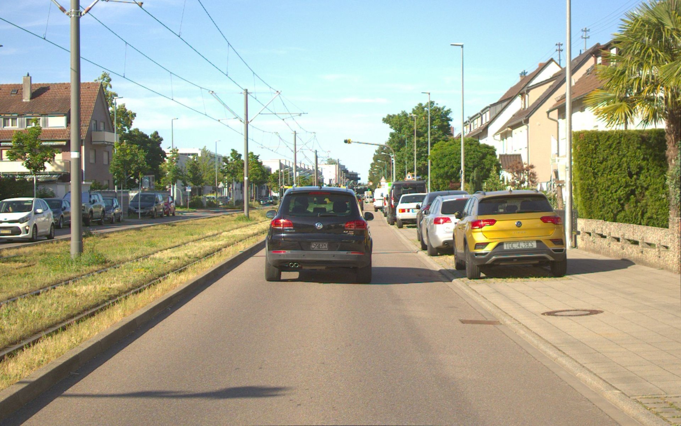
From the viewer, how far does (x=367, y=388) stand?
972 cm

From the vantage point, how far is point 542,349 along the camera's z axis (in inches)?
490

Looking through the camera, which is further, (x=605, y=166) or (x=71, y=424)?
(x=605, y=166)

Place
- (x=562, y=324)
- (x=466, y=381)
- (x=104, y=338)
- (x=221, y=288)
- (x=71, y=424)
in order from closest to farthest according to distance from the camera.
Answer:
(x=71, y=424)
(x=466, y=381)
(x=104, y=338)
(x=562, y=324)
(x=221, y=288)

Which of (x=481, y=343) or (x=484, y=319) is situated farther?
(x=484, y=319)

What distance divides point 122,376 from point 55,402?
1179 mm

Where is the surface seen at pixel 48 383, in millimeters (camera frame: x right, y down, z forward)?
(-2155, 1292, 9048)

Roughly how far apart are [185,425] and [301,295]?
1022 centimetres

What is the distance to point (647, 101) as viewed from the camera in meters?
27.1

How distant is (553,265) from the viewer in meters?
21.8

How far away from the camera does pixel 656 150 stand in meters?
28.7

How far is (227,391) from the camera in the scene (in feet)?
30.7

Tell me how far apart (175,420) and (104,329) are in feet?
16.1

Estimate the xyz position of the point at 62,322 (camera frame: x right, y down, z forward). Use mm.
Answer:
(-3174, 1300, 13976)

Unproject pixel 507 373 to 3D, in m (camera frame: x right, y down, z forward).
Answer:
(1.48, 1.43, 10.62)

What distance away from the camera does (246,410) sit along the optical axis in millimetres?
8548

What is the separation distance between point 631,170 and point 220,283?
12553 millimetres

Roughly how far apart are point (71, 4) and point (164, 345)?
15.4m

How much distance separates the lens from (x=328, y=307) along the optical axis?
1647 centimetres

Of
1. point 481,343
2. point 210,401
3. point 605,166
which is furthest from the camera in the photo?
point 605,166

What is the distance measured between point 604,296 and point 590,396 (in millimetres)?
8132

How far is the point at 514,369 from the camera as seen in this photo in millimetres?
10887

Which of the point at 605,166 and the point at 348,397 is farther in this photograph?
the point at 605,166
